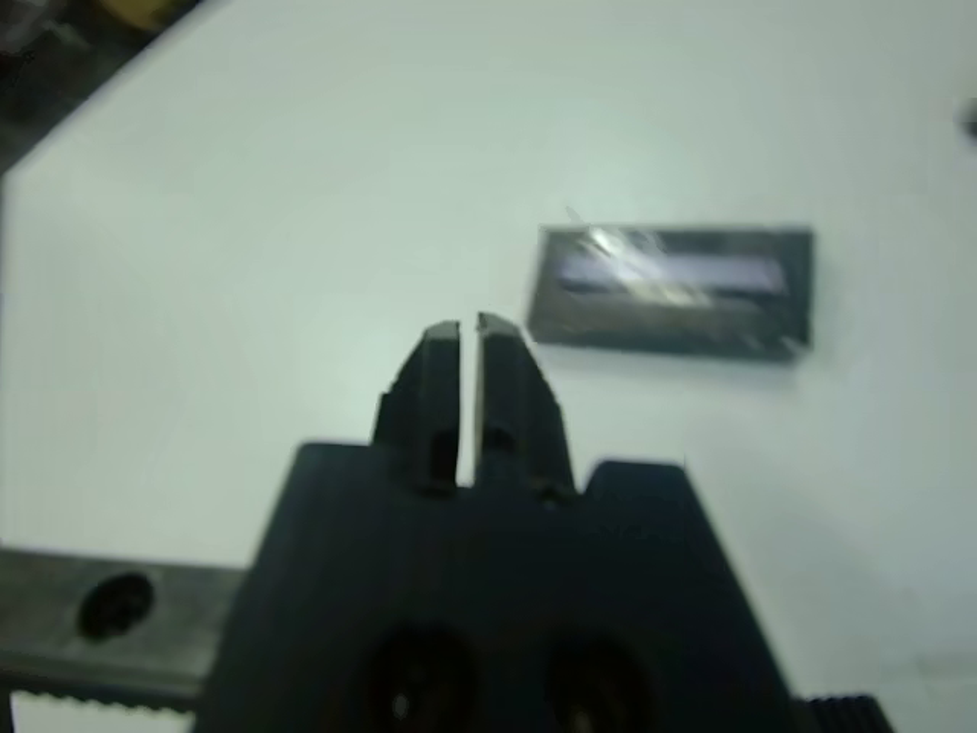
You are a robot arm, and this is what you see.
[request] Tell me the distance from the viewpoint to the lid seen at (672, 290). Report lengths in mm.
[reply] 193 mm
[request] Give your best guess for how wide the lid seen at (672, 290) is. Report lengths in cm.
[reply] 5.5 cm
